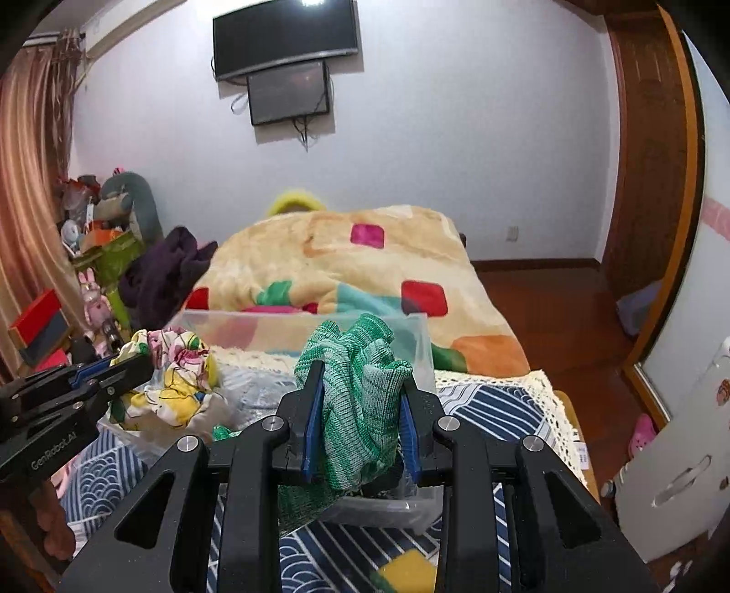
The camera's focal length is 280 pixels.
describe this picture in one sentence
black gripper jaws hold a bunched-up green and white cloth in front of a clear plastic bin, while another gripper on the left holds a colorful patterned cloth, with a blanket and a wall-mounted screen behind them.

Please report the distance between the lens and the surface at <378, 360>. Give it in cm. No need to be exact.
11

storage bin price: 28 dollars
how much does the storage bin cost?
the storage bin costs 28 dollars.

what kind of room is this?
a bedroom

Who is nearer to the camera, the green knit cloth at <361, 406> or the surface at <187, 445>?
surface at <187, 445>

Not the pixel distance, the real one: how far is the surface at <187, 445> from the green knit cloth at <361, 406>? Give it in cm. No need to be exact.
6

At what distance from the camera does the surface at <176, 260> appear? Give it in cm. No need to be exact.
63

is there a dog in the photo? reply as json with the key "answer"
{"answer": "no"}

